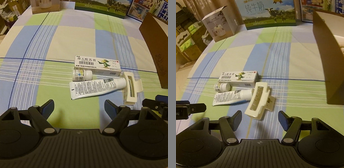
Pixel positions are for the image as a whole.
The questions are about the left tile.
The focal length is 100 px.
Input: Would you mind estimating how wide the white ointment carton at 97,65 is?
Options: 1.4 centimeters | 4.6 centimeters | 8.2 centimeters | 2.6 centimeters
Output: 4.6 centimeters
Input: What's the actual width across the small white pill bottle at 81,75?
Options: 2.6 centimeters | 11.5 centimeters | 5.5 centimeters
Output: 2.6 centimeters
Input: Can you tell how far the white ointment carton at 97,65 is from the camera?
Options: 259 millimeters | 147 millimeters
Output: 259 millimeters
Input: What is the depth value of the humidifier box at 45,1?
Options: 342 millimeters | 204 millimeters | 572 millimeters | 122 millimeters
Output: 342 millimeters
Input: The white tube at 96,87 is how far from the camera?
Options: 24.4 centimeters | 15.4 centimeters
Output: 24.4 centimeters
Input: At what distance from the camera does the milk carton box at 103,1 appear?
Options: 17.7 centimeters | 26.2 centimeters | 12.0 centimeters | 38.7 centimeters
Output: 38.7 centimeters
